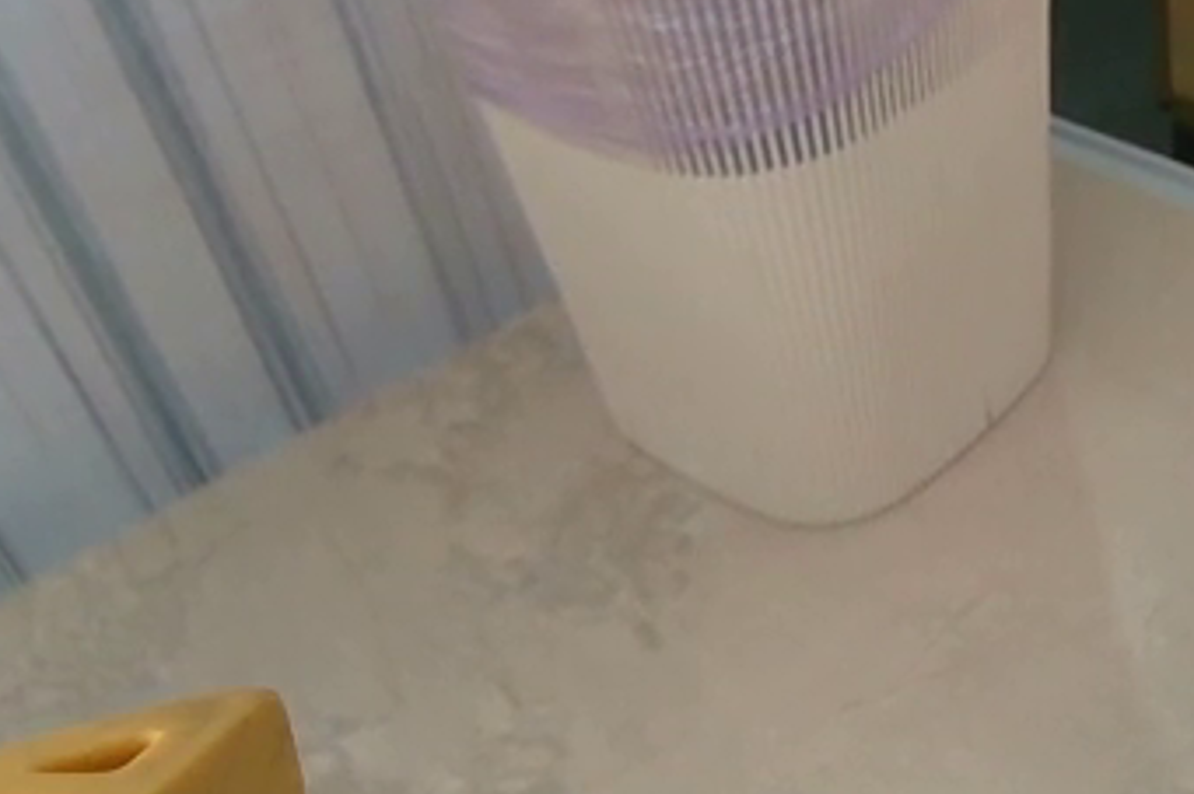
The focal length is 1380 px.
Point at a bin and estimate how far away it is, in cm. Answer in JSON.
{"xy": [765, 117], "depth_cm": 51.1}
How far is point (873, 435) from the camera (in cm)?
61.5
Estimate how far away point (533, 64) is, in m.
0.54
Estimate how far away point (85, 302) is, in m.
0.75
